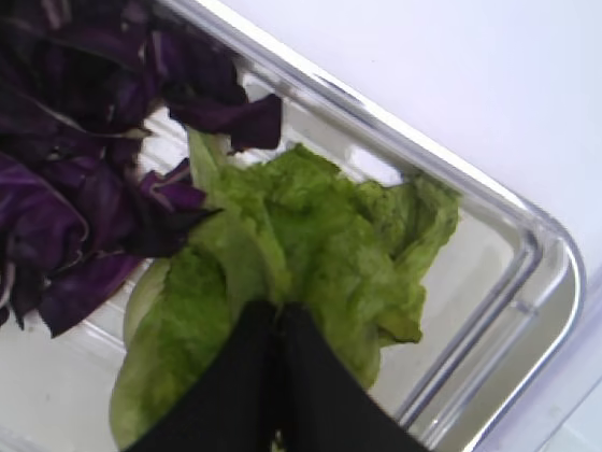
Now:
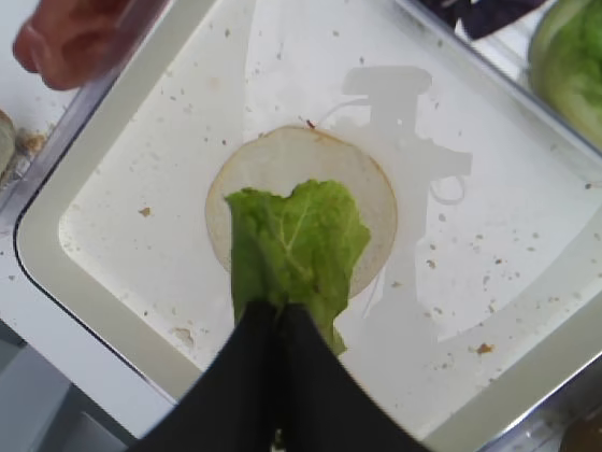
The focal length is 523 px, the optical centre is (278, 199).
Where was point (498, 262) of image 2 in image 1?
out of view
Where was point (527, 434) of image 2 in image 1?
out of view
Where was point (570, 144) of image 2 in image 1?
hidden
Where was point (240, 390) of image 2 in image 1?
on the gripper
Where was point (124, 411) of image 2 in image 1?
out of view
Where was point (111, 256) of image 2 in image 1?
out of view
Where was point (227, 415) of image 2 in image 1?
on the gripper
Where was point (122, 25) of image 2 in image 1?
out of view
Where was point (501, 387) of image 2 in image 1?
out of view
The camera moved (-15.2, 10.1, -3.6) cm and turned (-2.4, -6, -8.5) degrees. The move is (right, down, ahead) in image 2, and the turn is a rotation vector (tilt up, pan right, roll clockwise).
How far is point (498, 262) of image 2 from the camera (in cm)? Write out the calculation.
Same point in image 1: out of view, so can't triangulate
Depth by eye ≈ 25.9 cm
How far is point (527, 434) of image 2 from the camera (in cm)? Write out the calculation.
Same point in image 1: out of view, so can't triangulate
Depth by eye ≈ 27.7 cm
